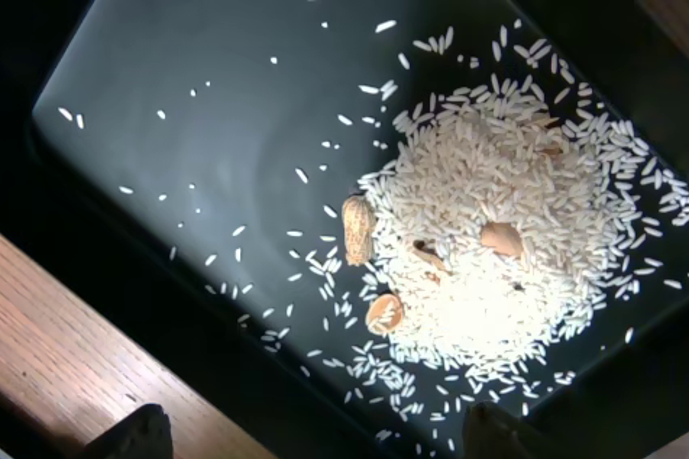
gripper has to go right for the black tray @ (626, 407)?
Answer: yes
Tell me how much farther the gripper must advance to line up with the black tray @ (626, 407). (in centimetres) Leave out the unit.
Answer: 6.7
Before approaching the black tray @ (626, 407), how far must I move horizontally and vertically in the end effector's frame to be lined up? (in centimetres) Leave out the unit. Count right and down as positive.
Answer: (12.2, 5.9)
